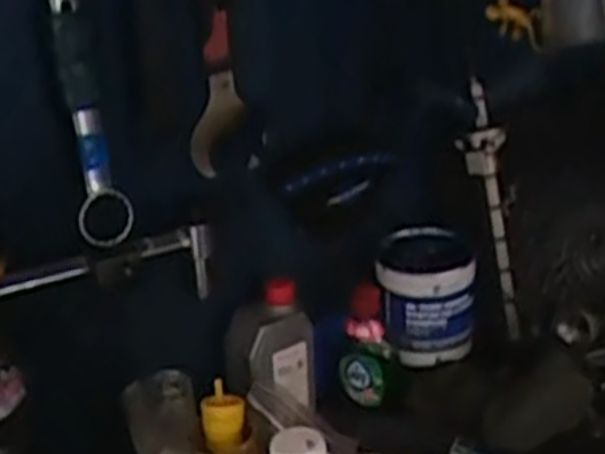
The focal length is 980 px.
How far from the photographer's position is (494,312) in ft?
3.592

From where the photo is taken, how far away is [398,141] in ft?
3.422

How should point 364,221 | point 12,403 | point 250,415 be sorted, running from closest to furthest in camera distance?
point 12,403 < point 250,415 < point 364,221

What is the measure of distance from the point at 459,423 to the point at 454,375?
50mm

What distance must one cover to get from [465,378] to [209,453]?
29.7 centimetres

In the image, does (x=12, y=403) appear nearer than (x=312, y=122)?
Yes

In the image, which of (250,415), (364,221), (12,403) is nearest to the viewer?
(12,403)

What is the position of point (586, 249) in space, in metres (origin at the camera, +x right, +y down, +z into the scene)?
(0.314, 0.026, 1.118)

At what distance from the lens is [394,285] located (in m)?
1.012

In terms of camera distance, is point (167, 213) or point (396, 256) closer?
point (167, 213)

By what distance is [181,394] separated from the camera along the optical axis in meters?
0.987

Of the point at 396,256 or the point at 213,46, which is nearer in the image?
the point at 213,46

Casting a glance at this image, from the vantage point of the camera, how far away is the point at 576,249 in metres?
1.113

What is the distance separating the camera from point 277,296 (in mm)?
979

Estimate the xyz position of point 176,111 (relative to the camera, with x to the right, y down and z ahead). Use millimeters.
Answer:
(-119, -108, 913)

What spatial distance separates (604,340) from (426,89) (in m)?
0.330

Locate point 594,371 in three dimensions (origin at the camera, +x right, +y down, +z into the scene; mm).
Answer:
(294, 146, 1017)

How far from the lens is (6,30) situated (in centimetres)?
79.8

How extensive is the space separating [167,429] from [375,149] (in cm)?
36.4

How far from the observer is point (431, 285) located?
1000 mm

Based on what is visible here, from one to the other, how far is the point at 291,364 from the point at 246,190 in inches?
7.10

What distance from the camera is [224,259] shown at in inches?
38.11

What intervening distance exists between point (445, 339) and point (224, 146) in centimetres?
30.7
